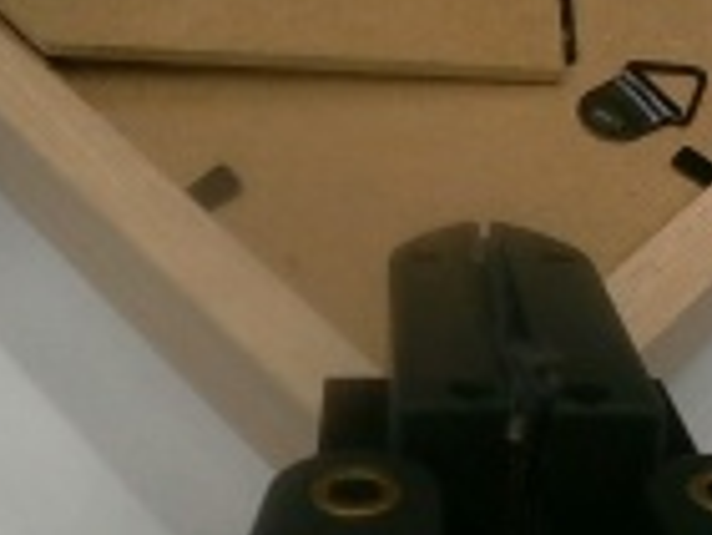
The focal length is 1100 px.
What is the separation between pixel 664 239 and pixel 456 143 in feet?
0.100

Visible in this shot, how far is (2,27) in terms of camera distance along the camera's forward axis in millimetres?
146

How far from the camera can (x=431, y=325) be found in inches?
3.37

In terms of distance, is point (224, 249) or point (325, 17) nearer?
point (224, 249)

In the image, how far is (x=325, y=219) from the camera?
0.390 ft

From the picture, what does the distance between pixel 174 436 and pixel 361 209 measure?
0.044 meters

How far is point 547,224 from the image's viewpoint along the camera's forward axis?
0.120 metres

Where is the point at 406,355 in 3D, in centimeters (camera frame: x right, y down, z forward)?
(0.4, 0.7, 8.2)

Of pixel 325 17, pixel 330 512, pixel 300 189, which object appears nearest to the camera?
pixel 330 512

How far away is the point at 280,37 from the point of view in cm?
14.5

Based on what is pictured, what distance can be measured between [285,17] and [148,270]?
0.049m

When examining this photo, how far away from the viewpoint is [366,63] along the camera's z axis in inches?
5.66

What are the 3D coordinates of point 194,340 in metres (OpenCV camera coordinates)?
(-0.017, 0.008, 0.115)

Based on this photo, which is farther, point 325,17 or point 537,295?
point 325,17

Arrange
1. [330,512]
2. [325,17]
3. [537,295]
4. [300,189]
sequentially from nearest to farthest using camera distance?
[330,512]
[537,295]
[300,189]
[325,17]

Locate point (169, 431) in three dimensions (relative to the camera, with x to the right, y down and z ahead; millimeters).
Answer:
(-24, 22, 145)

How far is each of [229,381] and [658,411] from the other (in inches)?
1.96

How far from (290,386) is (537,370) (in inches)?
1.05

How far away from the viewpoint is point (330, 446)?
0.080 meters

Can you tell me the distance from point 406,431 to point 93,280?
84mm

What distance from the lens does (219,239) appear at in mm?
109

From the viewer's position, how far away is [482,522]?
0.075 m
